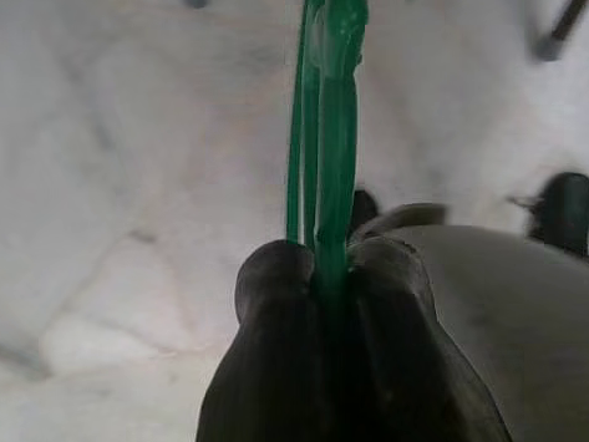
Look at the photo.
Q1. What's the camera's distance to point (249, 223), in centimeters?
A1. 60.5

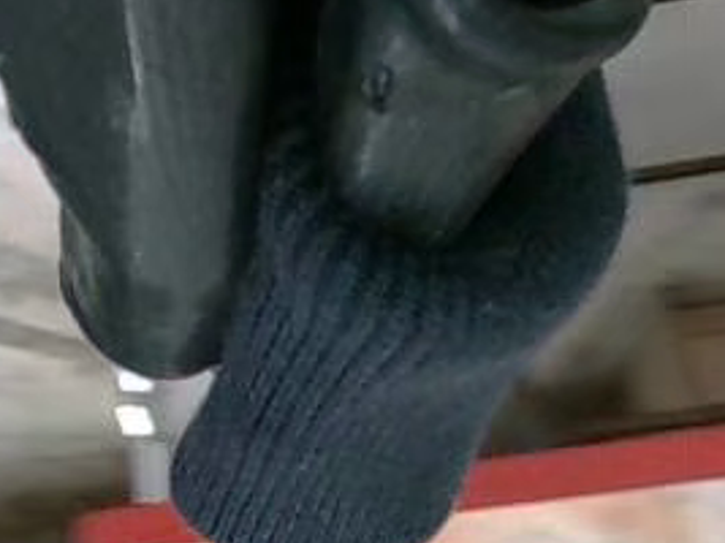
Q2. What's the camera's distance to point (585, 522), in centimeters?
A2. 39.9

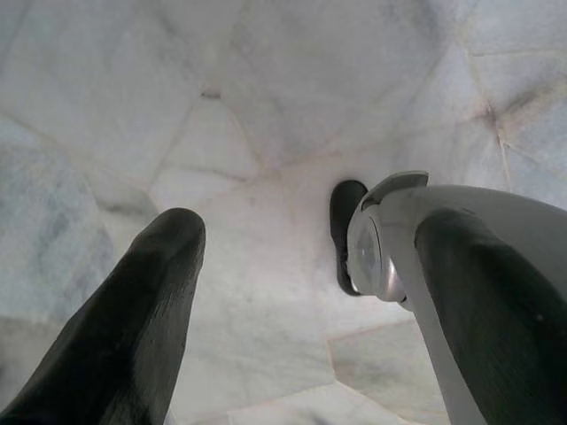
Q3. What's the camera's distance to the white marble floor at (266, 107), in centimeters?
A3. 58.0

